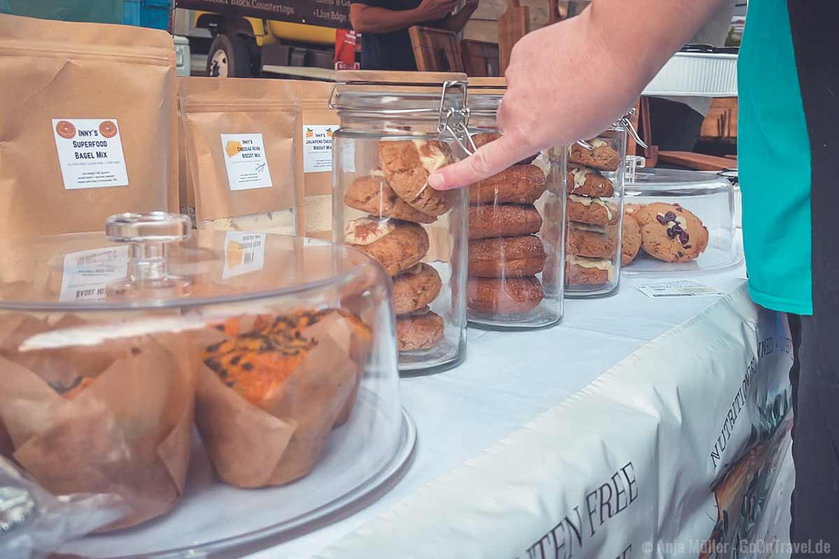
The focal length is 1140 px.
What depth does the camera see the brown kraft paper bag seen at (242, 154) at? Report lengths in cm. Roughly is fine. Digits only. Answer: 122
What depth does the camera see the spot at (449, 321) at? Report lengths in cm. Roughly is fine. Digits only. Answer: 107
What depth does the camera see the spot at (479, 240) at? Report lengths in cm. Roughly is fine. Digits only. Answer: 116
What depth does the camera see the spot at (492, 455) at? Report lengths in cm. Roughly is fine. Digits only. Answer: 88
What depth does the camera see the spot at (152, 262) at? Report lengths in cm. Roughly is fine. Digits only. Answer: 84
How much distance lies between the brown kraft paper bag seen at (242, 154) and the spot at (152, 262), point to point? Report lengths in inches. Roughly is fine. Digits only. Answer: 16
